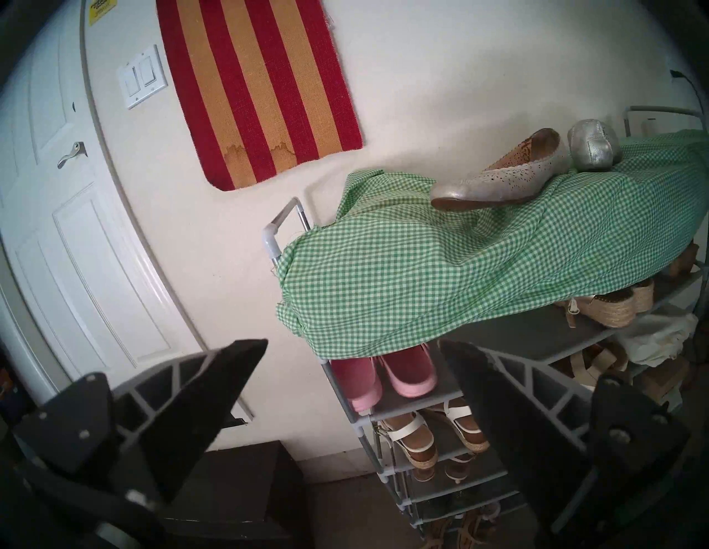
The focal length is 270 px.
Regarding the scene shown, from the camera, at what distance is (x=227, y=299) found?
67.7 cm

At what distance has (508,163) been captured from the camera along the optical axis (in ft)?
1.229

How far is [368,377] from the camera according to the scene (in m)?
0.464

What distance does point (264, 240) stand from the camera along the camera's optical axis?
12.18 inches

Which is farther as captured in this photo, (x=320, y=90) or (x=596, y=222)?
(x=320, y=90)

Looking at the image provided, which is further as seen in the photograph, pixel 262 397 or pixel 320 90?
pixel 262 397

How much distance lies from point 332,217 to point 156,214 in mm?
424

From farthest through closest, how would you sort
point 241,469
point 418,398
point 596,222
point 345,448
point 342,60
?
point 345,448
point 241,469
point 342,60
point 418,398
point 596,222

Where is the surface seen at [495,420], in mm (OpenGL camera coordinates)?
(43, -45, -75)

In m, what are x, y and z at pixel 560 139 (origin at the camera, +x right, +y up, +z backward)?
(0.276, 0.177, -0.311)

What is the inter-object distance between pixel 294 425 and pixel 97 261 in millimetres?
797

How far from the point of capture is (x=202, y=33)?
17.85 inches

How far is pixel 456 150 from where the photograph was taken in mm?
571

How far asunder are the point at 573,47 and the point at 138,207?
3.713 feet

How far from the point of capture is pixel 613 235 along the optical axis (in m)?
0.274

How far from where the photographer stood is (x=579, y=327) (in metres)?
0.436

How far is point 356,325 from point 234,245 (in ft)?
1.478

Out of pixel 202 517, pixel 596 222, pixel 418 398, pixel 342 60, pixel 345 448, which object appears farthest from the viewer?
pixel 345 448

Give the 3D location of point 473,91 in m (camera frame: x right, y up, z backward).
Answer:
(0.261, 0.392, -0.526)

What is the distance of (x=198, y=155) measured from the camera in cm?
52.4

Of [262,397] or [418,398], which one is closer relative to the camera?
[418,398]

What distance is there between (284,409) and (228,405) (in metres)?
0.844

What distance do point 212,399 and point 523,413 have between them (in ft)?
0.304
